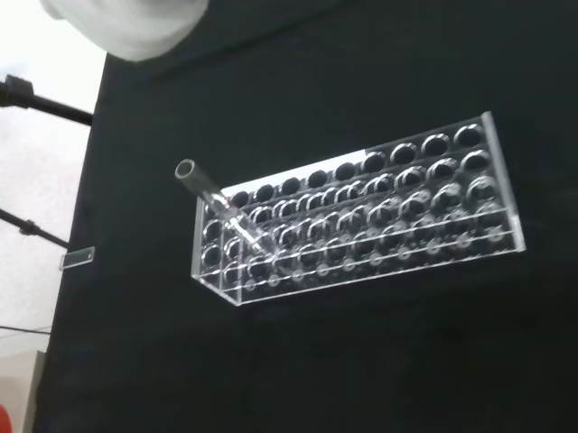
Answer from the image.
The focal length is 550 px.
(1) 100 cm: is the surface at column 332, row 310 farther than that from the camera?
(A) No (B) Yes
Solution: A
